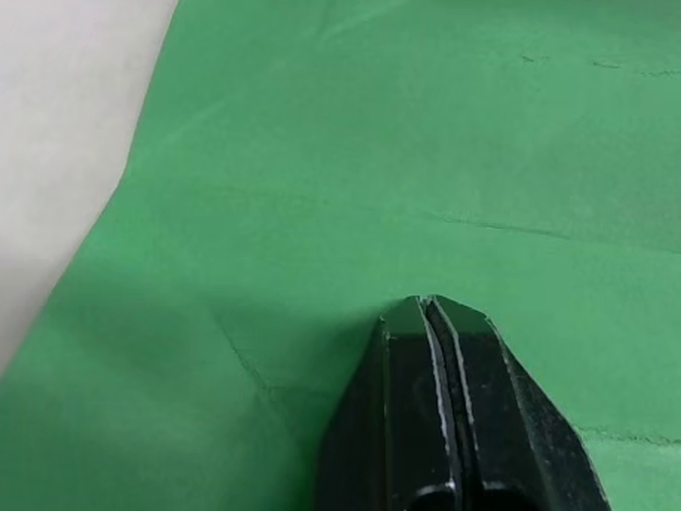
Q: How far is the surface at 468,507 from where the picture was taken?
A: 0.059m
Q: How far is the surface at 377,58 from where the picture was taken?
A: 0.132m
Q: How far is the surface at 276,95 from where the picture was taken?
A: 0.127m
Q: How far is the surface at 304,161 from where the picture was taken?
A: 0.119m
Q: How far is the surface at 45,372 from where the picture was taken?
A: 0.096m
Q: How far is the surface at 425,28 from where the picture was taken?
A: 0.135m
